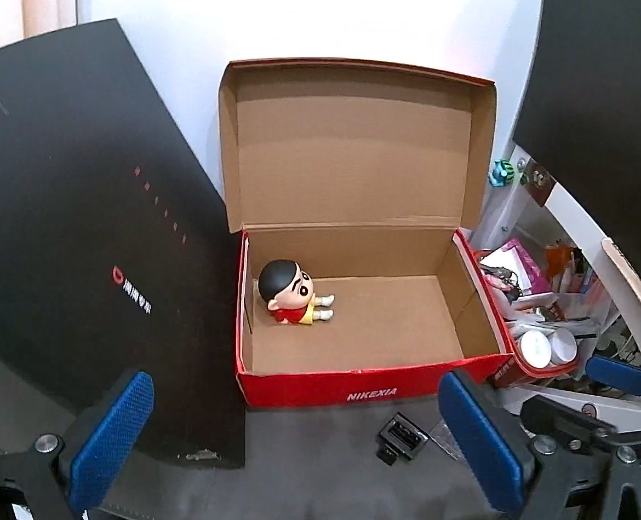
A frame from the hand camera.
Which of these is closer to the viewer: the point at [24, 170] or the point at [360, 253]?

the point at [24, 170]

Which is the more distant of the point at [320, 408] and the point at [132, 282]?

the point at [320, 408]

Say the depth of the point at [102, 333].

around 0.177 meters

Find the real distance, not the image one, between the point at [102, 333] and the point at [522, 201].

around 0.552 meters

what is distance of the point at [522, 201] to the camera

around 0.455 meters

